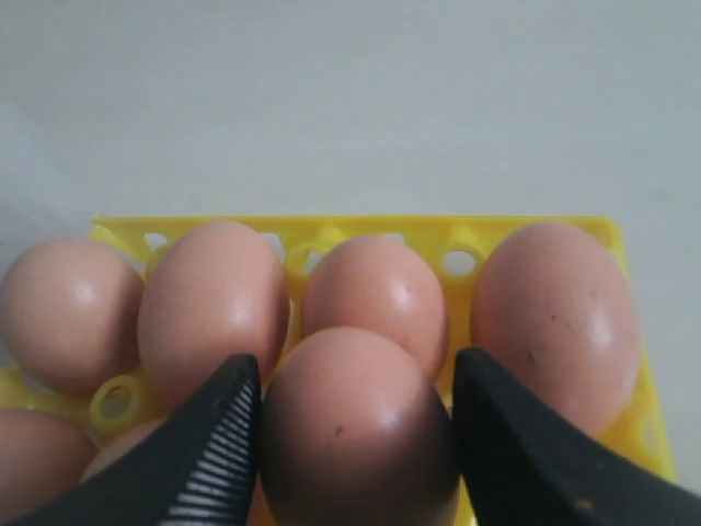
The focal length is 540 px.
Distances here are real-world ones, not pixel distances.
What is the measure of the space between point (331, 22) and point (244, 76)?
0.204 feet

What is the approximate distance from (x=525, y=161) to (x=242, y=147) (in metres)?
0.138

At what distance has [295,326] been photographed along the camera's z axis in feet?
0.518

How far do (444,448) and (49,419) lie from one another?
111mm

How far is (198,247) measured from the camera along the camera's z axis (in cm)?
15.1

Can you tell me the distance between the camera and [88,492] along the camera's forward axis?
2.72 inches

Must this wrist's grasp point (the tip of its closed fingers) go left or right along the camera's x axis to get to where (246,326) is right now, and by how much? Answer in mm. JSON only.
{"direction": "left", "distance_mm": 28}

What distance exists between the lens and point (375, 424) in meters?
0.095

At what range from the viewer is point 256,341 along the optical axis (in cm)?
14.3

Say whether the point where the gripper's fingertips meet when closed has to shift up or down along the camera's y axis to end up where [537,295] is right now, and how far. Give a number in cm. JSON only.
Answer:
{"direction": "up", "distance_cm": 2.1}

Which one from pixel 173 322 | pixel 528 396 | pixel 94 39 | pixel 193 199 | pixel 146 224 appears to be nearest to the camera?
pixel 528 396

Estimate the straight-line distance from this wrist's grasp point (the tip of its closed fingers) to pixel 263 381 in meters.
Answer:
0.036

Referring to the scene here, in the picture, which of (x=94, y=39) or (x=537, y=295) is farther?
(x=94, y=39)

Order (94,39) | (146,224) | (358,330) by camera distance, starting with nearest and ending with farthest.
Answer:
(358,330) < (146,224) < (94,39)

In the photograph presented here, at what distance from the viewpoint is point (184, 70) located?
31.6cm

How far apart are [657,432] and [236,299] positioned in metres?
0.111

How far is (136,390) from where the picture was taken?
0.153 m

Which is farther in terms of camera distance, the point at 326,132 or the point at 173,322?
the point at 326,132

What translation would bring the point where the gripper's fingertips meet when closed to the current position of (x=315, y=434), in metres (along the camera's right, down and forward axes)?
(-0.007, 0.000, -0.024)

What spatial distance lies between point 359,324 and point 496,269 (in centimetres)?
3.9

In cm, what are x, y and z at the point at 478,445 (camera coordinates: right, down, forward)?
(2.4, 3.8, 10.1)

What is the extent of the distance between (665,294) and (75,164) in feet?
0.919

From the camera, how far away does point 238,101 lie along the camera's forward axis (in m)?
0.295

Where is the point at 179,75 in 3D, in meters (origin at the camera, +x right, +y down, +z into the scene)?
(-0.098, -0.097, 0.315)

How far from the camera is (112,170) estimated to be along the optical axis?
0.279 metres

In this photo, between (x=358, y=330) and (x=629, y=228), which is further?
(x=629, y=228)

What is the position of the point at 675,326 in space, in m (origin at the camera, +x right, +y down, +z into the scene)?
(0.116, 0.030, 0.194)
